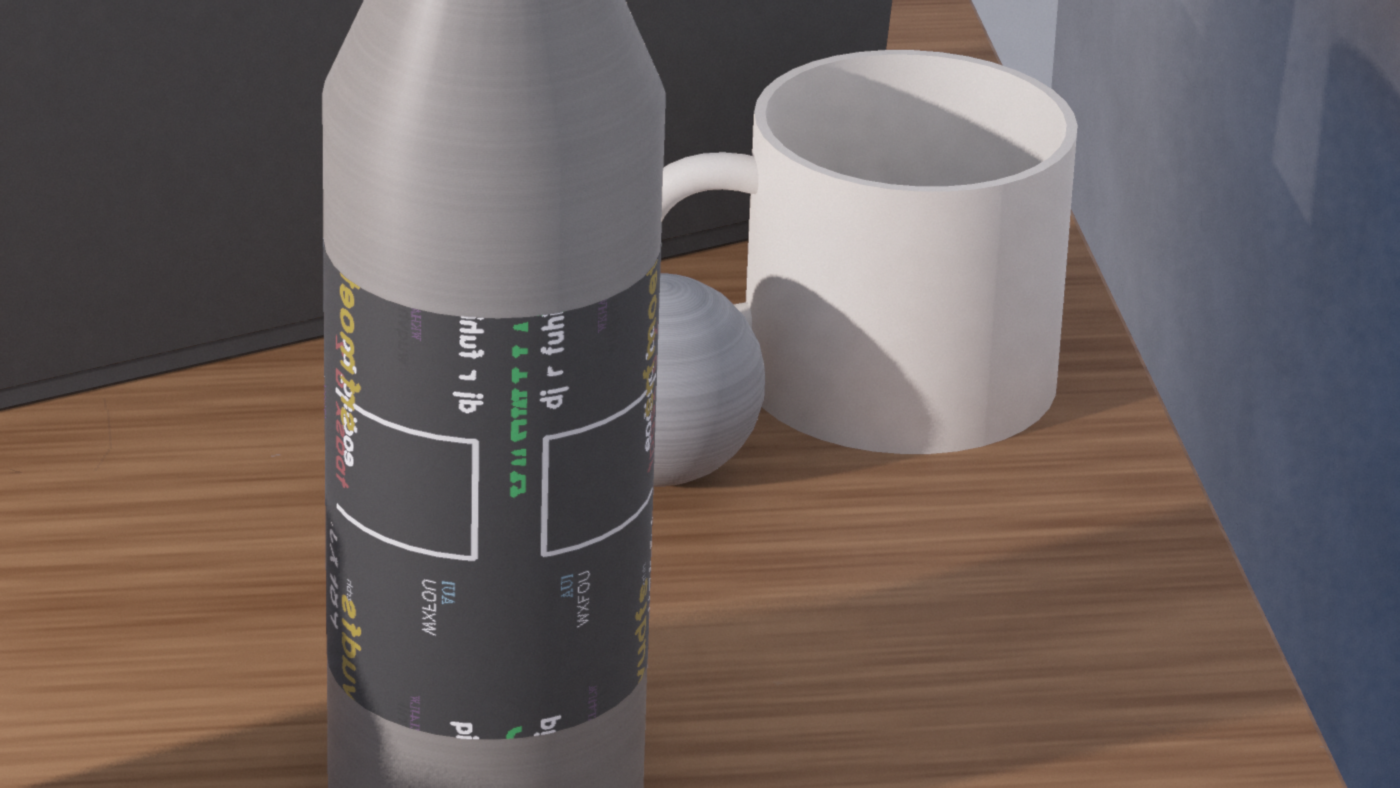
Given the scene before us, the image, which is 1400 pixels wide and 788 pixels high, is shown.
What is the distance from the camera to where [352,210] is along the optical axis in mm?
1020

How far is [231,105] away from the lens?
49.39 inches

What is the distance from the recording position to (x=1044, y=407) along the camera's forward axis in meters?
1.292

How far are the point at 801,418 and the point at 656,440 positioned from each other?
6.9cm

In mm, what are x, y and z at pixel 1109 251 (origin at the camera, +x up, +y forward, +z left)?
(53, 1730, -152)

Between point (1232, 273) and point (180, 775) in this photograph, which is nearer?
point (180, 775)

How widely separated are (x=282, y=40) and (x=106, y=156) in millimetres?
57

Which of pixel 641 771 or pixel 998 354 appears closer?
pixel 641 771

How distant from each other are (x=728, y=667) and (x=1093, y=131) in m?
0.613

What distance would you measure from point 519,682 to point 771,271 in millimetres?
236

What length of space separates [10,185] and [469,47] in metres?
0.272

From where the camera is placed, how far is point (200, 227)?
127.2 centimetres

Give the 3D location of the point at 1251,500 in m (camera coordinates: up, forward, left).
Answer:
(-0.035, 1.546, -0.183)

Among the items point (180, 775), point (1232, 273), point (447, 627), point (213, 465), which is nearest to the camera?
point (447, 627)

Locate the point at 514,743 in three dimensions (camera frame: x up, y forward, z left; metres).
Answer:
(-0.080, 1.072, 0.043)

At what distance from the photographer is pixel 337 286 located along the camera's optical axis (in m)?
1.036

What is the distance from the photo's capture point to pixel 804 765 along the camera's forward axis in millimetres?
1137

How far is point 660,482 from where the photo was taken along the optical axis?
123.7cm

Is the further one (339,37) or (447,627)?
(339,37)

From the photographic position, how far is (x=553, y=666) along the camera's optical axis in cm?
106.4

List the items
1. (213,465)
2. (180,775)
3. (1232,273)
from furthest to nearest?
(1232,273) → (213,465) → (180,775)

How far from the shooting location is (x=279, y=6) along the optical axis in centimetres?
124.4

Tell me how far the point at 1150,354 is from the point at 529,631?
652 mm
